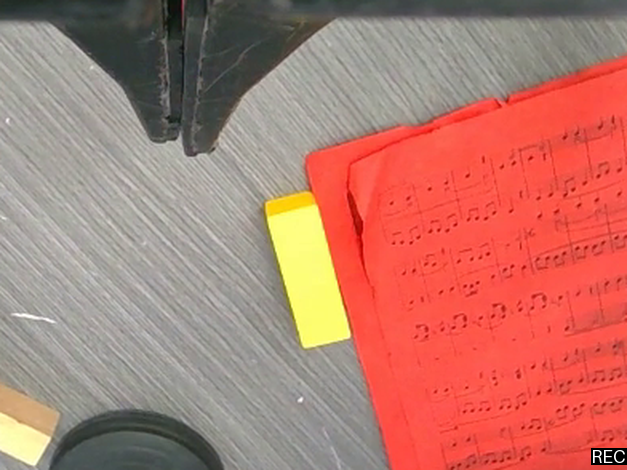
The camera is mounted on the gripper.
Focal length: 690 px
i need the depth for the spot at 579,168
37.0 cm

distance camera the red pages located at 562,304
39.5 cm

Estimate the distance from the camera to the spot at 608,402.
42.2 cm

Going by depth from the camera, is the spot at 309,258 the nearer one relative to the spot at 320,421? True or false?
true

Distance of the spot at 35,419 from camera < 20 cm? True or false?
false

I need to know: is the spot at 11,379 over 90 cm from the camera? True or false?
false

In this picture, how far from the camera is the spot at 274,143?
34.9 cm

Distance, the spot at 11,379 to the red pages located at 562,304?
30.7 cm

